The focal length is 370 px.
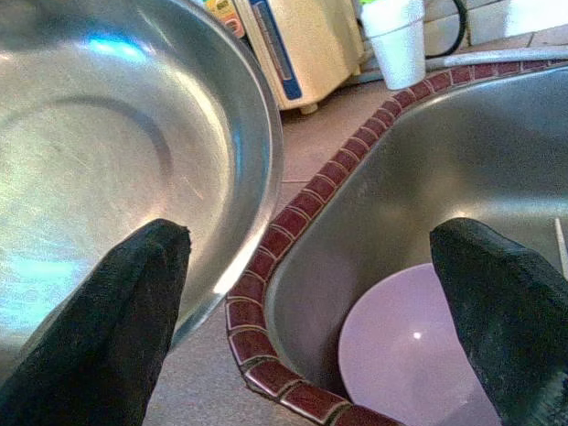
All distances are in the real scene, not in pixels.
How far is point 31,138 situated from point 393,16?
0.293 metres

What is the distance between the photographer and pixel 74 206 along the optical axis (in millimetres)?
147

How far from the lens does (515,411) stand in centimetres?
6.9

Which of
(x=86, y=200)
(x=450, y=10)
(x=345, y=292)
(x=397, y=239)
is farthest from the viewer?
(x=450, y=10)

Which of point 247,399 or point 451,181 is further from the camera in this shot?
point 451,181

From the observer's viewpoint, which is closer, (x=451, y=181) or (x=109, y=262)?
(x=109, y=262)

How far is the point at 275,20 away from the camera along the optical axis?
12.44 inches

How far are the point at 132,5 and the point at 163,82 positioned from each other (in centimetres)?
3.3

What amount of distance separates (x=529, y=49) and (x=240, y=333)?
0.319 metres

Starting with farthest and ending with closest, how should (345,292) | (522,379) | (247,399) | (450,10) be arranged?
(450,10) > (345,292) > (247,399) > (522,379)

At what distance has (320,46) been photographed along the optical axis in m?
0.340

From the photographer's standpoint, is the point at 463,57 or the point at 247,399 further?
the point at 463,57

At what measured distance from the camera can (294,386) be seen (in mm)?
129

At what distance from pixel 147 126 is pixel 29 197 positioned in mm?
54

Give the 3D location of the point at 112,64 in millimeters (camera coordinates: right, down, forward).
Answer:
(-77, -66, 163)

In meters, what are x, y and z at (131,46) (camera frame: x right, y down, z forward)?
(-0.069, -0.075, 0.163)

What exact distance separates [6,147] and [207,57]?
90 mm

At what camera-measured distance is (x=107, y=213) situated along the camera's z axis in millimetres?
148

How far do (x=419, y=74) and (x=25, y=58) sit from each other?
1.017ft

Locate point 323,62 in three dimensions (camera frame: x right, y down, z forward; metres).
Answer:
(0.037, -0.142, 0.345)

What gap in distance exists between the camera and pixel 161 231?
3.38 inches

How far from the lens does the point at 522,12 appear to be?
0.347 metres

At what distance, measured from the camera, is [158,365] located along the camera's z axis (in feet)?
0.256
